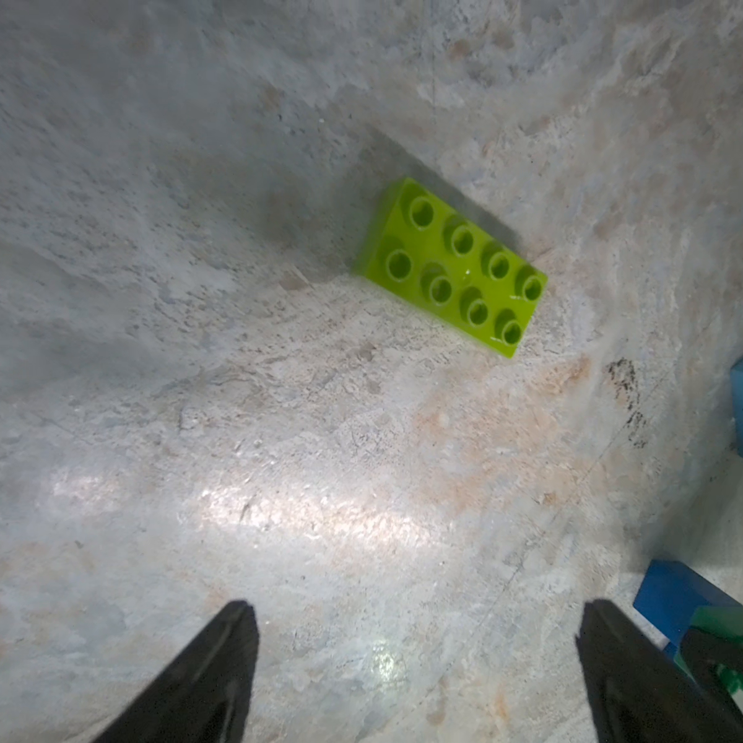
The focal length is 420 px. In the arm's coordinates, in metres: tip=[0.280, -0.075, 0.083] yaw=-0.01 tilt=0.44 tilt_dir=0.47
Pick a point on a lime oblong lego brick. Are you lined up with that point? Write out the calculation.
Lime oblong lego brick: pixel (431, 256)
Going straight down, the gripper lands at: (343, 464)
Offset right in the picture ≈ 0.029 m
Offset up in the picture ≈ 0.073 m
Picture right, in the arm's axes = (cos(yaw), sin(yaw)) = (cos(-0.01), sin(-0.01)) = (1.000, -0.010)
Picture up, in the arm's axes = (-sin(yaw), cos(yaw)) = (0.010, 1.000)
Move = offset right * picture right + offset up * picture up = 0.029 * (1.000, -0.010) + 0.073 * (0.010, 1.000) = (0.030, 0.073) m
Goal = tip + move = (0.280, -0.075) + (0.030, 0.073) = (0.310, -0.002) m
Distance to move = sqrt(0.030^2 + 0.073^2) = 0.079 m
Lined up (within 0.02 m)? 0.079 >= 0.02, so no
